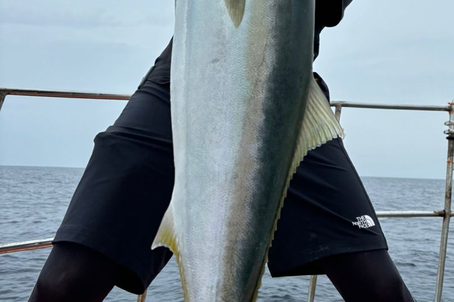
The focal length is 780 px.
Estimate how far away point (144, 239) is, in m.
1.647
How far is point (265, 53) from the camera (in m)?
1.422
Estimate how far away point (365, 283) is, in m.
1.685
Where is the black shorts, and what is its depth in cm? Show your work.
Location: (149, 183)
Edge pixels: (80, 183), (376, 218)
Span in pixels = sqrt((376 - 80)^2 + (218 - 183)^2) = 298 px
Real span: about 65.4 cm
Distance = focal length * real span / span in pixels = 780 * 65.4 / 298 = 171.2 cm
